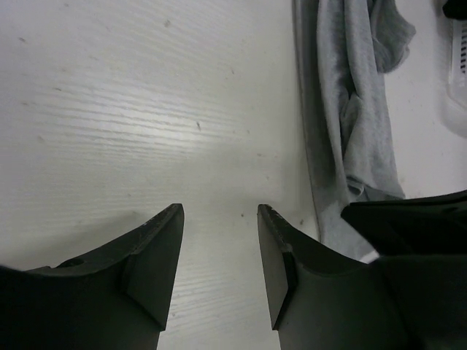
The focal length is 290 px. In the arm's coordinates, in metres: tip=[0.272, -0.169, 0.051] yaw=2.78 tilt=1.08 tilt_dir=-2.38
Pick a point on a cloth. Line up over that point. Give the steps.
Cloth: at (363, 36)
Where the gripper would land: (180, 207)
Offset right in the image ≈ 0.175 m
Offset up in the image ≈ 0.155 m
Image right, in the arm's axes = (cos(yaw), sin(yaw)) = (cos(2.78), sin(2.78)) = (-0.935, 0.354)
Image up, in the arm's axes = (-sin(yaw), cos(yaw)) = (-0.354, -0.935)
Move = offset right * image right + offset up * image up = 0.175 * (-0.935, 0.354) + 0.155 * (-0.354, -0.935) = (-0.218, -0.083) m
Target = tip + move = (0.272, -0.169) + (-0.218, -0.083) = (0.054, -0.252) m
Length of the move = sqrt((-0.218)^2 + (-0.083)^2) = 0.233 m
Already lined up (within 0.02 m)? 0.233 >= 0.02, so no
